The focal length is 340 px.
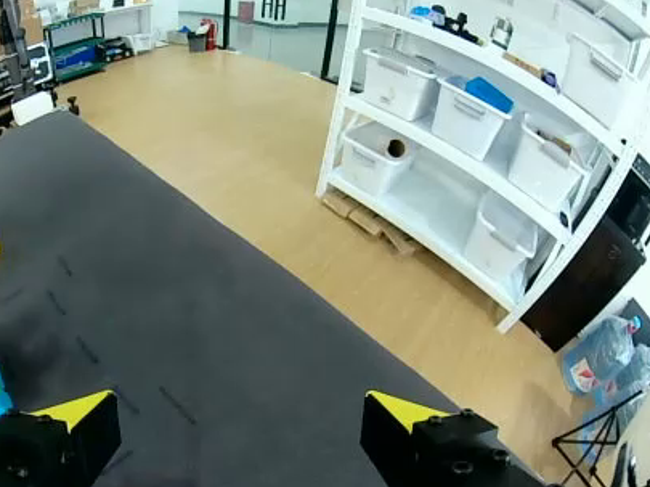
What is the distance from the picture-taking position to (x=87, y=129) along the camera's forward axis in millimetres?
526

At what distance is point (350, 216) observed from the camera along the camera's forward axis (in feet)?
5.419

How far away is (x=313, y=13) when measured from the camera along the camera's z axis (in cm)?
295.1

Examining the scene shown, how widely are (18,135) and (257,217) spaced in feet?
3.734

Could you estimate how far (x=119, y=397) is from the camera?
22.9cm

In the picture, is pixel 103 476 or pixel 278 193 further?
pixel 278 193

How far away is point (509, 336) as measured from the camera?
4.540ft

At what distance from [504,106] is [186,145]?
1739mm

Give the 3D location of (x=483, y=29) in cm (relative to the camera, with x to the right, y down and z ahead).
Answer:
(71.2, -88.4, 109.6)

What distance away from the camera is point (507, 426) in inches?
41.88

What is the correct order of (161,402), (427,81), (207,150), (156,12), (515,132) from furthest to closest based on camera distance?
(156,12)
(207,150)
(515,132)
(427,81)
(161,402)

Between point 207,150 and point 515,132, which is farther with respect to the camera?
point 207,150

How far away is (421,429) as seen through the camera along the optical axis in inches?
2.86

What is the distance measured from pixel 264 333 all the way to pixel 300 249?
3.802 ft

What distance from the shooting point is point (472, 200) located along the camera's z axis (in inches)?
69.09

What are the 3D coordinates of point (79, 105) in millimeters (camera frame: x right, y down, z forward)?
(-1992, -1269, 2166)

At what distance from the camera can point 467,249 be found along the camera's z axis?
1413 millimetres

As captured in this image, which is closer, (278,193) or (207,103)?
(278,193)

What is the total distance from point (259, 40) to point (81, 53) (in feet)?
6.659

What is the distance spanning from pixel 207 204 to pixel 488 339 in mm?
1447

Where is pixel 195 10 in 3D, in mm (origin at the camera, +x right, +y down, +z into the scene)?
(-1482, -3149, 3477)

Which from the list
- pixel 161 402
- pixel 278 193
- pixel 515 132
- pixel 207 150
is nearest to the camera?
pixel 161 402

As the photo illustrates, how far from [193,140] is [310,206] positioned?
35.88 inches
